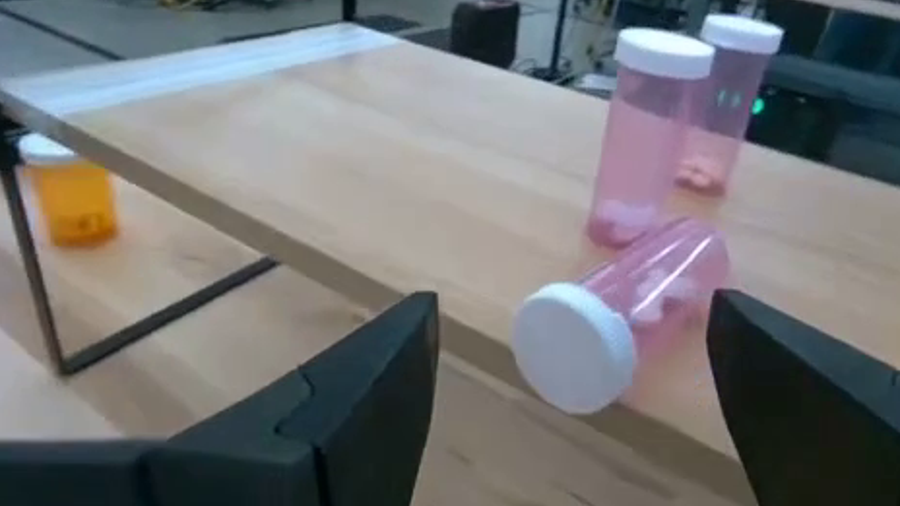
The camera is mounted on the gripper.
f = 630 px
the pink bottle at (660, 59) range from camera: 17.6cm
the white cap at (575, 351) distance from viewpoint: 13.1cm
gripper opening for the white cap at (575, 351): 2.8cm
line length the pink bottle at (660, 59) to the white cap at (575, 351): 9.0cm
